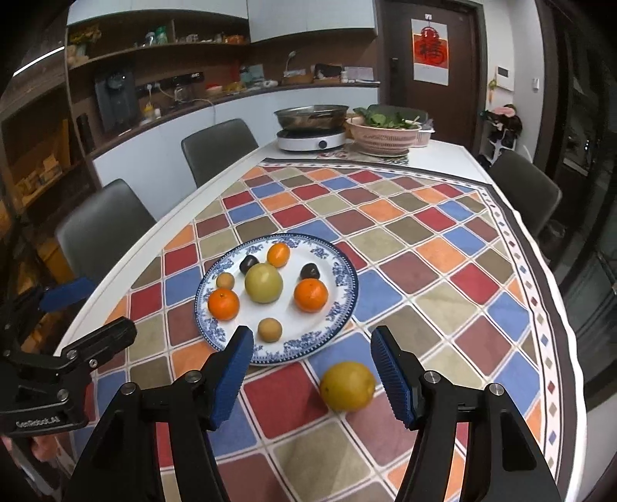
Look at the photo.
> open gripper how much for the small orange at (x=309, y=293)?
3.9 centimeters.
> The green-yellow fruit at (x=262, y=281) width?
4.7 centimeters.
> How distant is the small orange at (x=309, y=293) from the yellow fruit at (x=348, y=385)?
11.7 centimeters.
